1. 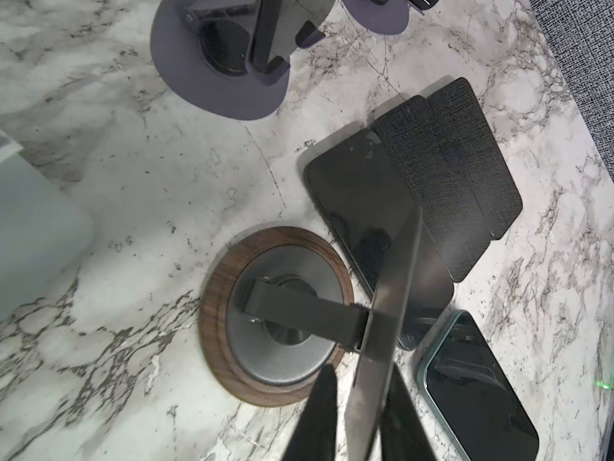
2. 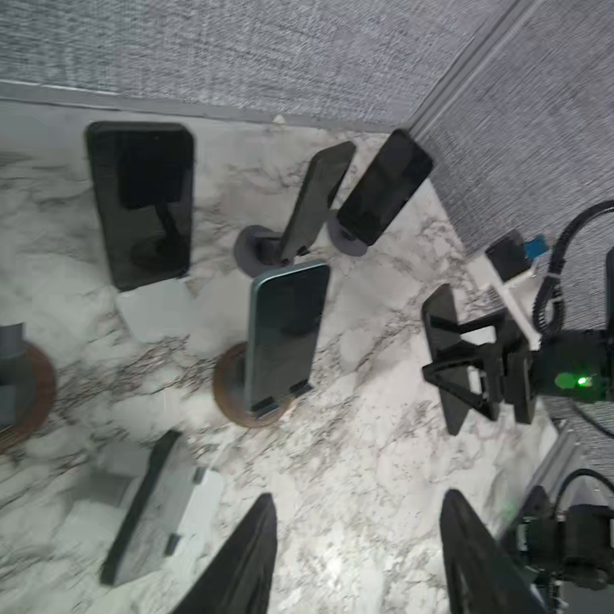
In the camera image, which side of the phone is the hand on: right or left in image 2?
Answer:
left
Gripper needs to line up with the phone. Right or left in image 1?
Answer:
right
